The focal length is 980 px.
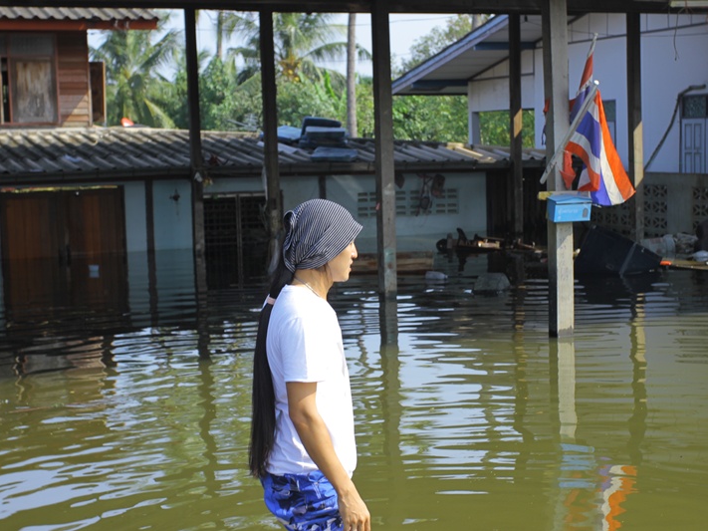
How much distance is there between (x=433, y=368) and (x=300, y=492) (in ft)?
18.7

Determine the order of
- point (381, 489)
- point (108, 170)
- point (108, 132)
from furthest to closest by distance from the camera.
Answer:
1. point (108, 132)
2. point (108, 170)
3. point (381, 489)

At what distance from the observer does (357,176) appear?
22188mm

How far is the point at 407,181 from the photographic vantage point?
22534 mm

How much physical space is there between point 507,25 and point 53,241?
1051 centimetres

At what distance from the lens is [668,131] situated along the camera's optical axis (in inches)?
791

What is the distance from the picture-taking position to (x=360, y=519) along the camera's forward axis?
10.8 ft

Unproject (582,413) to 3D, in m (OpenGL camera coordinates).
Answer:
(1.69, -1.10, -7.28)

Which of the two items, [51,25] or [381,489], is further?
[51,25]

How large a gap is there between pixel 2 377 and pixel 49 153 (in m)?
10.9

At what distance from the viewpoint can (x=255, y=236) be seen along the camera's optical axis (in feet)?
71.2

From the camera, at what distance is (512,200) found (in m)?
20.7

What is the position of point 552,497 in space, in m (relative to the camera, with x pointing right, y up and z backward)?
(1.12, -1.31, -5.53)

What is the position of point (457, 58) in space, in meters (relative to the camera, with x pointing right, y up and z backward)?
(2.57, 5.15, -24.41)

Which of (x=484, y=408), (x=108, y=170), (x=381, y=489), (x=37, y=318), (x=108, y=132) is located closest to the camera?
(x=381, y=489)

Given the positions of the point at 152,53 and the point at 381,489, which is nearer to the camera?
the point at 381,489

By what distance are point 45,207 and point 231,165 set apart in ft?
12.7

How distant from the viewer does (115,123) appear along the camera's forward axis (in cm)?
3751

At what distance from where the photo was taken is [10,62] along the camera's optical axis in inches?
828

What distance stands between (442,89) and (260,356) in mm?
25379

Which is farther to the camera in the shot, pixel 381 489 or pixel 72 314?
pixel 72 314

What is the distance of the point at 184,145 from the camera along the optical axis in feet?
70.9

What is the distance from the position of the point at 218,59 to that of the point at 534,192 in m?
17.4
